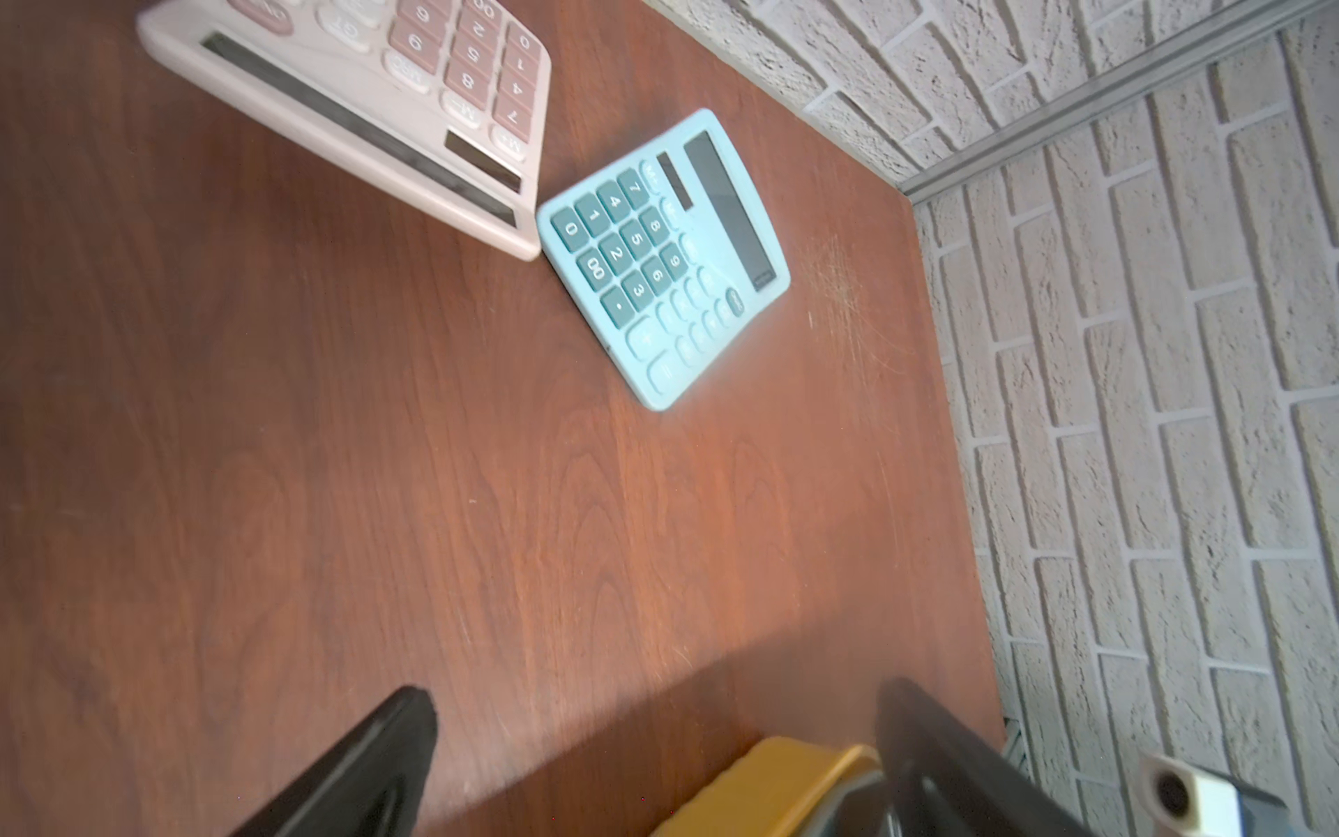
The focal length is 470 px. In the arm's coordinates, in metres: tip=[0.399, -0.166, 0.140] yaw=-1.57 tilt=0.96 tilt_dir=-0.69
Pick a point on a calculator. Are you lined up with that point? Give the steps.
Calculator: at (662, 248)
Spot straight below the gripper: (441, 621)
Offset right in the image ≈ 0.098 m
Offset up in the image ≈ 0.186 m
Image right, in the arm's axes = (cos(yaw), sin(yaw)) = (cos(-1.57), sin(-1.57)) = (0.001, -1.000)
Image up, in the arm's axes = (-sin(yaw), cos(yaw)) = (1.000, 0.001)
Move = offset right * image right + offset up * image up = 0.098 * (0.001, -1.000) + 0.186 * (1.000, 0.001) = (0.186, -0.098) m
Target = tip + move = (0.399, -0.166) + (0.186, -0.098) = (0.585, -0.264) m
Length of the move = sqrt(0.186^2 + (-0.098)^2) = 0.210 m
Lined up (within 0.02 m)? 0.210 >= 0.02, so no
